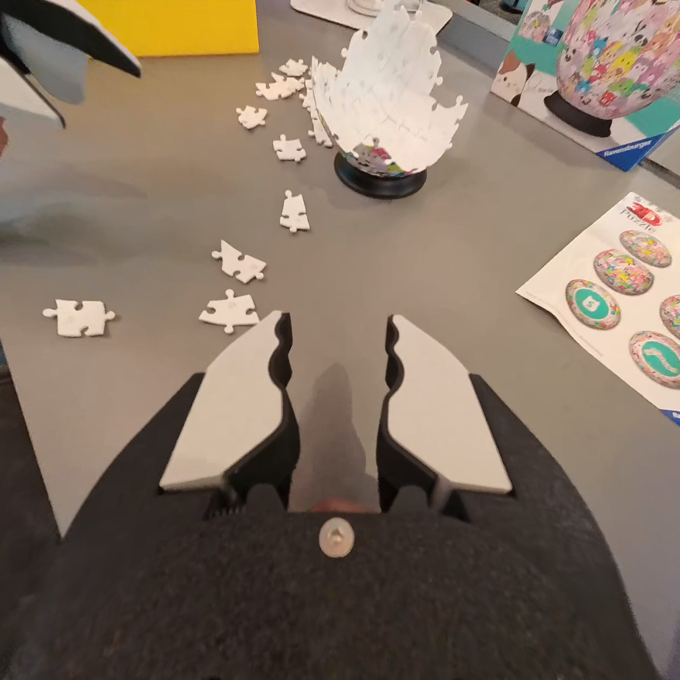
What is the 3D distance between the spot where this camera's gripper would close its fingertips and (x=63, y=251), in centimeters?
22.2

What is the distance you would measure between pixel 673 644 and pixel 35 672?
24.6 cm

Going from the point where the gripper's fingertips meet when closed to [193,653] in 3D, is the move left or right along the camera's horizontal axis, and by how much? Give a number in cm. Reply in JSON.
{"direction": "left", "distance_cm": 1.9}

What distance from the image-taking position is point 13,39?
159 mm

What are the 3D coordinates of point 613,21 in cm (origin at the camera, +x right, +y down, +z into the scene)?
(25.1, -29.2, 26.2)

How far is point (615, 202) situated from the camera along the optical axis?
28.5 centimetres

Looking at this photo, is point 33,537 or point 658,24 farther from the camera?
point 658,24

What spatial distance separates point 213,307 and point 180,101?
0.272m

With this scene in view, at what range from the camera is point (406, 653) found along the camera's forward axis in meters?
0.038

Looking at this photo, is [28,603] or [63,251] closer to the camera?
[28,603]

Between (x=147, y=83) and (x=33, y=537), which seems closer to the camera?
(x=33, y=537)

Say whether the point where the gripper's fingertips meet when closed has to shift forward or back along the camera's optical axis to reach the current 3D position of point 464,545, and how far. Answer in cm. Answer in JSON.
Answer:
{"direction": "back", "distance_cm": 9.5}

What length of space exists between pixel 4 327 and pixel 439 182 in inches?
14.08

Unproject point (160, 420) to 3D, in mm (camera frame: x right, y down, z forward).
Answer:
(-47, 21, 74)

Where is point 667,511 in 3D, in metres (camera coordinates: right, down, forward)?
(0.187, 0.098, 0.163)

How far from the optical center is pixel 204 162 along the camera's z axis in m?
0.267

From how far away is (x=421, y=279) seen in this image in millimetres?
226

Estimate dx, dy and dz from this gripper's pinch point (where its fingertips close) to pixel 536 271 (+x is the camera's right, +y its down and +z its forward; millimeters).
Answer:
(165, -46, 95)

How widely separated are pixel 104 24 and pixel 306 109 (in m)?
0.234

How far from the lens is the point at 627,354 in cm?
20.8

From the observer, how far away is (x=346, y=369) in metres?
0.188

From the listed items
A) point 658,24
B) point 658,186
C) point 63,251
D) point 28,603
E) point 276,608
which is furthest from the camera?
point 658,186

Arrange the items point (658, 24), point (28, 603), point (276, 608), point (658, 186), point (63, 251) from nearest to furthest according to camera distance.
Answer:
point (276, 608) → point (28, 603) → point (63, 251) → point (658, 24) → point (658, 186)

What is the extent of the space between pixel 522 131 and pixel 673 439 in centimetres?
33.9

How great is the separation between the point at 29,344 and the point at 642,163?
0.585 m

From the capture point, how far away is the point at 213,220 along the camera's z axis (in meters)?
0.236

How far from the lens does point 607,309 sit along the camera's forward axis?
0.738ft
